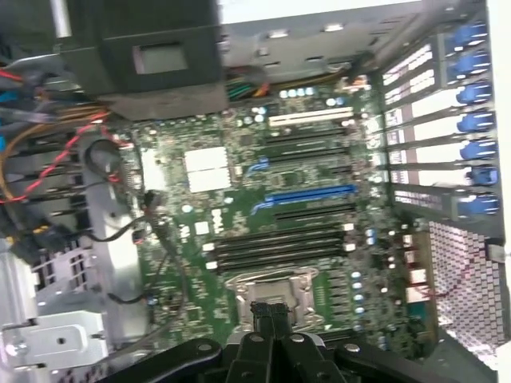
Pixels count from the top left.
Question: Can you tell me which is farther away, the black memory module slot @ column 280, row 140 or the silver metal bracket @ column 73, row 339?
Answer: black memory module slot

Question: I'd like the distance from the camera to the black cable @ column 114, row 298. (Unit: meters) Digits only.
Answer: 0.348

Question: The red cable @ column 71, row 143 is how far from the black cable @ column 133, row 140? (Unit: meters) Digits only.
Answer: 0.089

